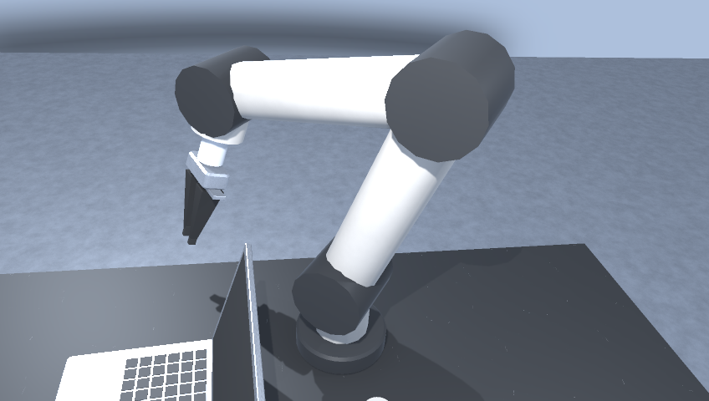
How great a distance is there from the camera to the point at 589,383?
2.558 ft

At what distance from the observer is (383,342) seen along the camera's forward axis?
0.788 m

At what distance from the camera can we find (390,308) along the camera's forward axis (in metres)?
0.885

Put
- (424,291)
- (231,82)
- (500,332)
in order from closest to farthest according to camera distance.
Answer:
(231,82) → (500,332) → (424,291)

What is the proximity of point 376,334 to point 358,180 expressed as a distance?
2.110 metres

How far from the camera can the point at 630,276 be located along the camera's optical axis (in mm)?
2315

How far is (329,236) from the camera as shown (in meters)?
2.437

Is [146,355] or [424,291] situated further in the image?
[424,291]

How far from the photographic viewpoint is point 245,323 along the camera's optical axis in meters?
0.615

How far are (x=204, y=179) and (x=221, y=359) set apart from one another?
0.267 meters

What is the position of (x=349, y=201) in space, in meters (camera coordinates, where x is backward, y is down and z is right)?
(-2.689, 0.006, -0.028)

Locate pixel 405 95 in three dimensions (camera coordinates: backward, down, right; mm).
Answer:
(-509, -102, 50)

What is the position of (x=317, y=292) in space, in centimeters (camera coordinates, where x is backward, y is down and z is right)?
(-70.6, 12.4, -5.0)

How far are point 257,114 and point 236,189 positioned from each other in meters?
2.071

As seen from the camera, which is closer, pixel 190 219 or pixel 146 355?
pixel 146 355

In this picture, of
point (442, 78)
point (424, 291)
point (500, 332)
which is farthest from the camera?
point (424, 291)

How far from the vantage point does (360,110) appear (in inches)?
23.02

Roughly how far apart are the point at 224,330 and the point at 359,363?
0.199m

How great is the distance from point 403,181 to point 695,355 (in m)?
1.930

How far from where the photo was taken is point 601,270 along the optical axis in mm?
1003

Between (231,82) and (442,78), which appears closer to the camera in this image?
(442,78)

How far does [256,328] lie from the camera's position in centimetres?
58.5

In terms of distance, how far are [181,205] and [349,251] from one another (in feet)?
6.855
